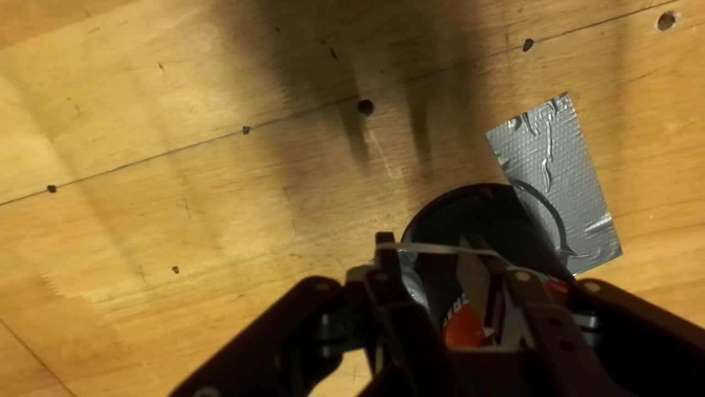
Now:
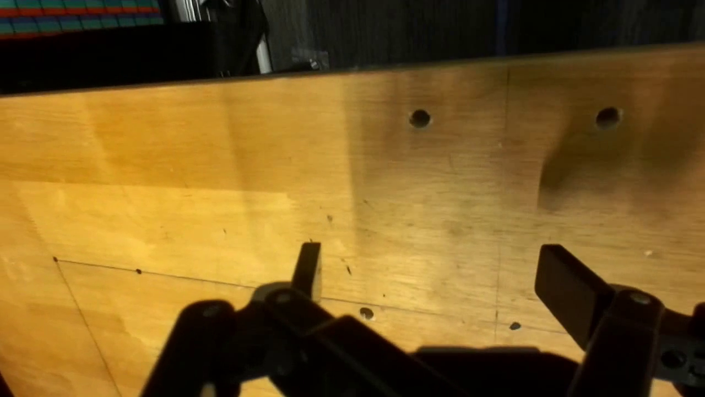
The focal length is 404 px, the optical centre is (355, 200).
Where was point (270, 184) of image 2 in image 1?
out of view
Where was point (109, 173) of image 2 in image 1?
out of view
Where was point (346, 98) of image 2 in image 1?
out of view
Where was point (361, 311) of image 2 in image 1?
[359, 108]
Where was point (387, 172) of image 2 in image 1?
out of view
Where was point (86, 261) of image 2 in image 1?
out of view
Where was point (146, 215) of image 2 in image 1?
[40, 88]
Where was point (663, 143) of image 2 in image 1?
out of view
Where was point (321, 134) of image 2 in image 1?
out of view
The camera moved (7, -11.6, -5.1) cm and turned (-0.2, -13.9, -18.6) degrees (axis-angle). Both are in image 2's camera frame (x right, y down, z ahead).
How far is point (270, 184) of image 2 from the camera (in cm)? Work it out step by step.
Match in image 1: out of view, so can't triangulate
Depth by eye ≈ 25.3 cm
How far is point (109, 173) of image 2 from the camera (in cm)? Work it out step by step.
Match in image 1: out of view, so can't triangulate
Depth by eye ≈ 29.8 cm
